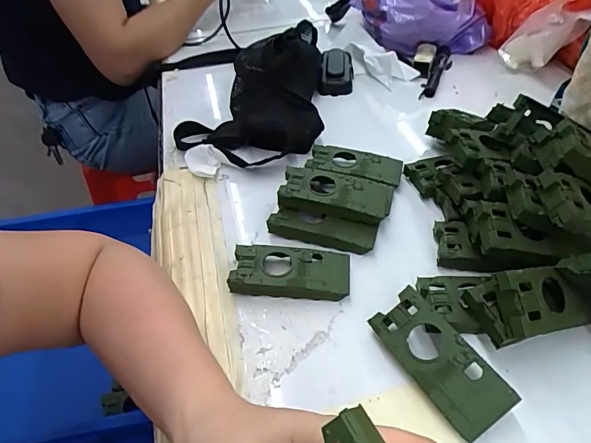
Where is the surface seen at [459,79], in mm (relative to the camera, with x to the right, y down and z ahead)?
(243, -211, 629)

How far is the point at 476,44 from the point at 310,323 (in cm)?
56.3

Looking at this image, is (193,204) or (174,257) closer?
(174,257)

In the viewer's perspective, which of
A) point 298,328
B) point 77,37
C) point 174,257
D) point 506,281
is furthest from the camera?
point 77,37

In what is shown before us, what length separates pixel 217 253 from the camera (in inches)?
16.09

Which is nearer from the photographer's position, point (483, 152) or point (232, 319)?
point (232, 319)

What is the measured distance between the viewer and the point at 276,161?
49.6 centimetres

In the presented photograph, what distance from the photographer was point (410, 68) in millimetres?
634

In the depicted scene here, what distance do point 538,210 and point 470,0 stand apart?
477 millimetres

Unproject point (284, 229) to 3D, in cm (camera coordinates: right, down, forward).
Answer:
(-1.0, 0.8, 41.2)

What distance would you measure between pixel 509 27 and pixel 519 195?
441 mm

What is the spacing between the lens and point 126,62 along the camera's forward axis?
0.676 m

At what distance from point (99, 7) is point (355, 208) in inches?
20.87

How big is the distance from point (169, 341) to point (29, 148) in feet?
4.694

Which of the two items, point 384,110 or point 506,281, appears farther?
point 384,110

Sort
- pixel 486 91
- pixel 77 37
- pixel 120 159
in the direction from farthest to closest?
pixel 120 159 > pixel 77 37 > pixel 486 91

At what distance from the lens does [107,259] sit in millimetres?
344

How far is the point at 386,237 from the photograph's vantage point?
41.9cm

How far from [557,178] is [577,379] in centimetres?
15.0

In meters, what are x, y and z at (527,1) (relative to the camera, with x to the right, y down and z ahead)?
(0.350, -0.332, 0.639)

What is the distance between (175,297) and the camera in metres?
0.315

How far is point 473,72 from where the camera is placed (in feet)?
2.072

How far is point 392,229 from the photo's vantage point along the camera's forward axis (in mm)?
428
